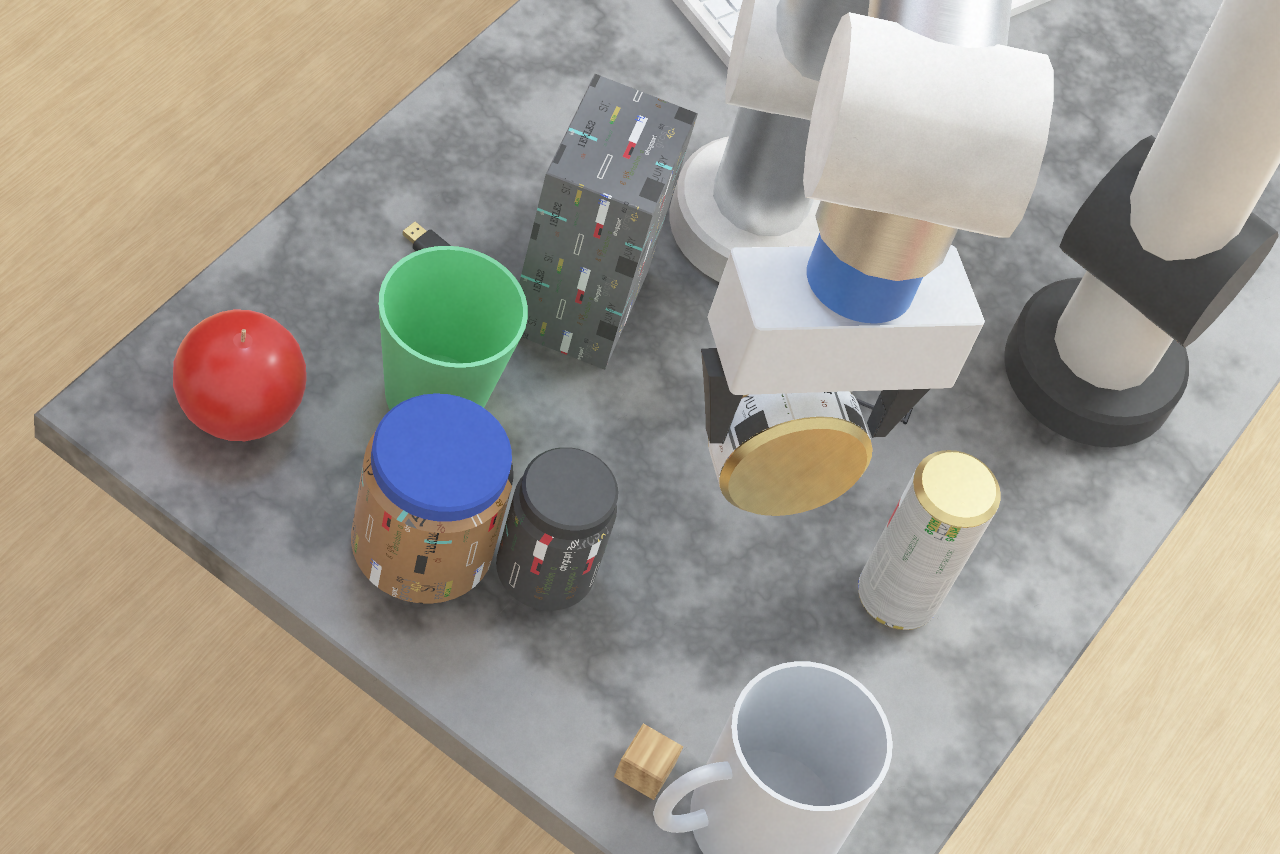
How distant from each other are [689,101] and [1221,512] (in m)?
1.035

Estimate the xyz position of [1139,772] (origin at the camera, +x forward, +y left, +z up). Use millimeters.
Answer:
(2333, -482, -333)

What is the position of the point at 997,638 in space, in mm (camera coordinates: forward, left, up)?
(1523, -225, -133)

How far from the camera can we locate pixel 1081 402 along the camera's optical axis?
1594mm

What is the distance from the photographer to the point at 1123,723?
2360mm

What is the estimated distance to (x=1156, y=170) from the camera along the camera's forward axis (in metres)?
1.441

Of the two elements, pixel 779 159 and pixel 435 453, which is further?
pixel 779 159

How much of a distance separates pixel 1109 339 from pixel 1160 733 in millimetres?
895

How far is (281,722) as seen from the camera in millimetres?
2193

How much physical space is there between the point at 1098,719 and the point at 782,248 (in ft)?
4.131

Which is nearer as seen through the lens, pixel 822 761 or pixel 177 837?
pixel 822 761

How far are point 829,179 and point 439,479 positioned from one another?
1.230ft

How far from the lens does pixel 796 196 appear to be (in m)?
1.591

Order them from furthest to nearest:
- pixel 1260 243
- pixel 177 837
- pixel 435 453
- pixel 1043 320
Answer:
pixel 177 837 > pixel 1043 320 > pixel 1260 243 > pixel 435 453

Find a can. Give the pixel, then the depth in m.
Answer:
(928, 539), 1.423 m

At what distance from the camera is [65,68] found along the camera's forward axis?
2.560 m

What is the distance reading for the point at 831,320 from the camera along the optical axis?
1191 mm

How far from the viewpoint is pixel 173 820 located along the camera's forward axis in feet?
6.963
